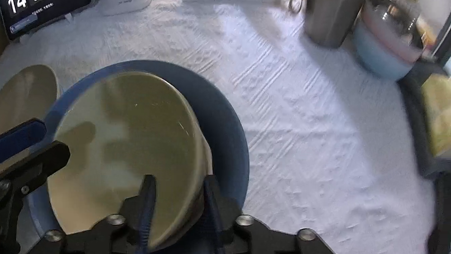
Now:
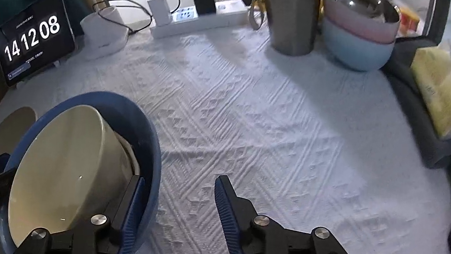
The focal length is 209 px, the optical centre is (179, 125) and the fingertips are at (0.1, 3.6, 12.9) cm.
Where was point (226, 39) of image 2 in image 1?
[261, 17]
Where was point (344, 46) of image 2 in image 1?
[371, 52]
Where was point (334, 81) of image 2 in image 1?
[358, 81]
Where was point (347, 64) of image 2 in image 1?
[370, 68]
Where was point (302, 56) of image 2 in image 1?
[332, 49]
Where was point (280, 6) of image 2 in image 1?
[325, 3]
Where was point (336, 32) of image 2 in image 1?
[368, 39]
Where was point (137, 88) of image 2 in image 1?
[170, 53]
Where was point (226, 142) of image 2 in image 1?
[267, 123]
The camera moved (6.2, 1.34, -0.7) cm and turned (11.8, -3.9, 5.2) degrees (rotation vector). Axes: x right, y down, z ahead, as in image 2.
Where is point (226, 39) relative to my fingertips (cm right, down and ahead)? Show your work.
Same point in image 1: (261, 17)
Lens distortion: too large to triangulate
Depth by eye ≈ 31.6 cm
Right of the camera ≈ 7.7 cm
Down from the camera ≈ -14.0 cm
From the fingertips = (right, down, depth) − fingertips = (7.7, -14.0, 31.6) − (0.1, 3.6, 12.9) = (7.6, -17.6, 18.7) cm
Between the fingers? no
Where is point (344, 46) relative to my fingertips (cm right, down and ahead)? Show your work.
Same point in image 1: (371, 52)
Lens distortion: too large to triangulate
Depth by eye ≈ 18.5 cm
Right of the camera ≈ 20.5 cm
Down from the camera ≈ -9.8 cm
From the fingertips = (right, down, depth) − fingertips = (20.5, -9.8, 18.5) − (0.1, 3.6, 12.9) = (20.4, -13.4, 5.6) cm
Between the fingers? no
